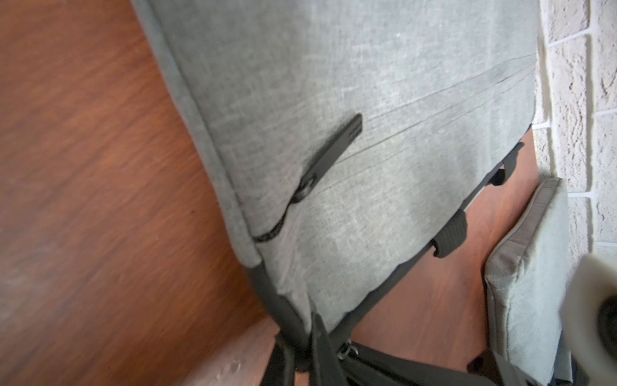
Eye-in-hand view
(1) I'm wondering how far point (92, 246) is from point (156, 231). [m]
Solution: ~0.017 metres
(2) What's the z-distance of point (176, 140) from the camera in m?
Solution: ~0.081 metres
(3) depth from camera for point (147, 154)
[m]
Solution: ~0.077 metres
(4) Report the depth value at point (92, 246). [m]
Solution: ~0.070 metres
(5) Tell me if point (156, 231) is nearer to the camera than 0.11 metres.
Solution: Yes
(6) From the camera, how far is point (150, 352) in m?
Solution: ~0.079 metres
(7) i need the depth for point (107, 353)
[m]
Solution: ~0.072 metres
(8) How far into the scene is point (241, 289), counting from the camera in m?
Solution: ~0.097 metres
